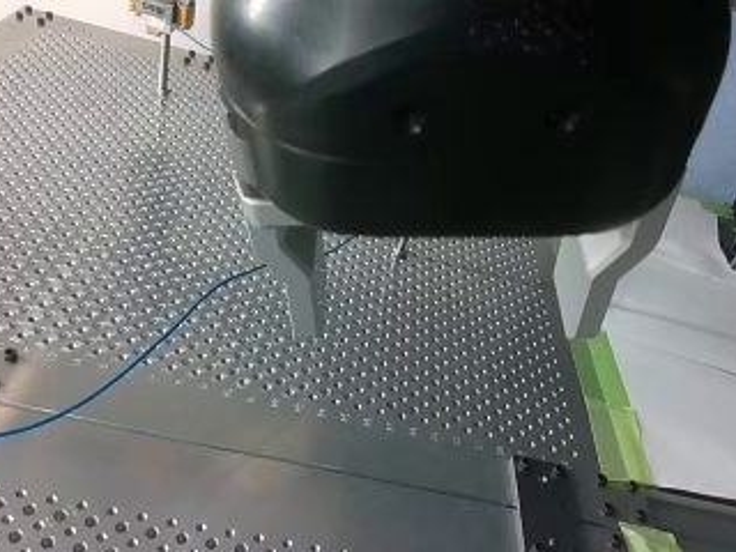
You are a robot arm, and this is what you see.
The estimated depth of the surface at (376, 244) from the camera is 31.6 in.
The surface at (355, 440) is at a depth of 22.5 in.
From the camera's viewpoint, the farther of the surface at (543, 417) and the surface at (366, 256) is the surface at (366, 256).
